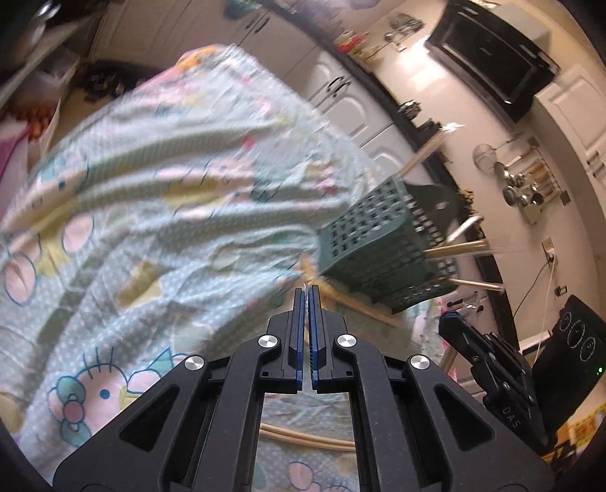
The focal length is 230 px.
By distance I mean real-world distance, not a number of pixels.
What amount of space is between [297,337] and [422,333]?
366mm

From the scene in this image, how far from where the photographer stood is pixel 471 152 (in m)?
1.033

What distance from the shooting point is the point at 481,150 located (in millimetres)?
969

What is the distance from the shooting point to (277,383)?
6.6cm

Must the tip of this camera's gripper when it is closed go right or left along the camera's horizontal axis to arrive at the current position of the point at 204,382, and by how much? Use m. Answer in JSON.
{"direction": "left", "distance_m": 0.031}

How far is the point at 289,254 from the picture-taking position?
9.34 inches

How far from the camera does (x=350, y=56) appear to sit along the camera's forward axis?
3.344 ft

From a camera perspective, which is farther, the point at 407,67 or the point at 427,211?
the point at 407,67

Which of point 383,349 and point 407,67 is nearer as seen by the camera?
point 383,349

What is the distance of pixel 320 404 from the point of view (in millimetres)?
172

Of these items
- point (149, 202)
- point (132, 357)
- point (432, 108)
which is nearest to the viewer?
point (132, 357)

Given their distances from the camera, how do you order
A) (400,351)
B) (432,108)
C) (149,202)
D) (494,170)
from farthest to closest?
(432,108)
(494,170)
(400,351)
(149,202)

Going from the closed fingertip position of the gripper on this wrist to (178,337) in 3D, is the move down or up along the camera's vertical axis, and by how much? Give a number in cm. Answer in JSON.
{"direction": "down", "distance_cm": 2.6}

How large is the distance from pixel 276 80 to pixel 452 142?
117.7cm

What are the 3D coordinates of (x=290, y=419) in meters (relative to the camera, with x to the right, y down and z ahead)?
(-0.010, 0.143, 0.147)

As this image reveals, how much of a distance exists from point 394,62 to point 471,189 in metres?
1.128

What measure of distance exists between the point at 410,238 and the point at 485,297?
705mm

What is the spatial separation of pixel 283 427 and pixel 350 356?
13.0 cm

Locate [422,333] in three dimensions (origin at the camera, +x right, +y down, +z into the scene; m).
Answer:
(0.216, 0.165, 0.357)

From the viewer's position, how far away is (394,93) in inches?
52.27

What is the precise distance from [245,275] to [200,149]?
141mm

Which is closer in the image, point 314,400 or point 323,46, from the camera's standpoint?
point 314,400

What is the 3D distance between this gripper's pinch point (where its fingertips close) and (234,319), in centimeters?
5.6

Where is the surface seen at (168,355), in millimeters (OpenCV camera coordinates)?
(-81, 69, 111)

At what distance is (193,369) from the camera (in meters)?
0.061

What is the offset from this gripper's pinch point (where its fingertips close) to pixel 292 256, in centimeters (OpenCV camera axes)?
(-1.0, -1.9, 10.9)

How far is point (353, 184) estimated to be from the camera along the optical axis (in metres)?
0.440
